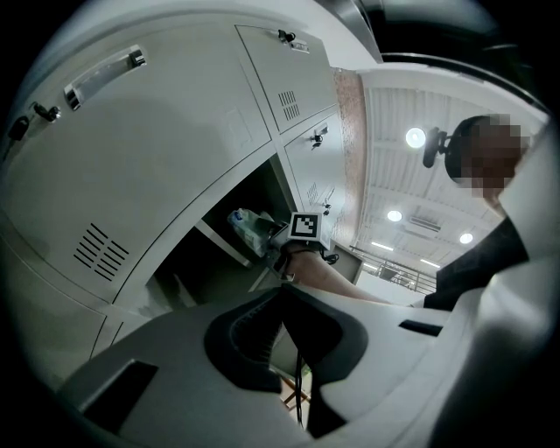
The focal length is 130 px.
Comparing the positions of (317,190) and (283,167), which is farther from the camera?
(317,190)

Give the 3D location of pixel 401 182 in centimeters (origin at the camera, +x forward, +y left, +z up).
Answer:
(307.9, -361.8, 123.3)

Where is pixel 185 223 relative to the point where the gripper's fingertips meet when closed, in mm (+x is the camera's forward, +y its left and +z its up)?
(71, 157, 53)

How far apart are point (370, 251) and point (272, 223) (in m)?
6.04

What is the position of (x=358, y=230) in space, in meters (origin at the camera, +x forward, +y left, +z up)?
(5.151, -3.281, -0.314)

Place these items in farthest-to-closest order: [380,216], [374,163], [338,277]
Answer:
1. [380,216]
2. [374,163]
3. [338,277]

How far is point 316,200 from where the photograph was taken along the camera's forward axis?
1.672 feet

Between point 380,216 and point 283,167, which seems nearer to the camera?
point 283,167

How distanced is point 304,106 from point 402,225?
18.338ft

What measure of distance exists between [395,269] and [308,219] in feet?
17.99

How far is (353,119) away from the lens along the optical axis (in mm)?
1737

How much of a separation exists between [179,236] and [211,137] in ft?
0.53

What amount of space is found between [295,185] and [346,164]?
2.10 m

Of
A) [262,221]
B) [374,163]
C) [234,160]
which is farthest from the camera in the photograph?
[374,163]

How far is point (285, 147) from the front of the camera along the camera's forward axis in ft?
0.97

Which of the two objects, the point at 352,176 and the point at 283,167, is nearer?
the point at 283,167

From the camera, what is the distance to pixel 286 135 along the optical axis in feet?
0.94

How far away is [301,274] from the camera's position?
0.26 metres

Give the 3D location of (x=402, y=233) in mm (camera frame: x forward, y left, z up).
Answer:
(4009, -4623, -383)

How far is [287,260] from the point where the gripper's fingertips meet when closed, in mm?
175

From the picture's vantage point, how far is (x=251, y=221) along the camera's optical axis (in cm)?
37.2

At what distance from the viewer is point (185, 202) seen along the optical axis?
6.81 inches

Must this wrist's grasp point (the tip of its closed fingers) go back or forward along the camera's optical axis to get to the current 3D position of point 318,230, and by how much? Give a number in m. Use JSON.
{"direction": "forward", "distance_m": 0.145}

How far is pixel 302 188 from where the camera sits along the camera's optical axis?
40.7cm

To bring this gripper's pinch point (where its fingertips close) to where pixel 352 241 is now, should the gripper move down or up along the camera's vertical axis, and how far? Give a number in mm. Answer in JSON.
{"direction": "down", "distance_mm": 710}

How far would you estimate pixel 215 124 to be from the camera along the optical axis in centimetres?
16.6

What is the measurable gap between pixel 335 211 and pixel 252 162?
63.9 cm
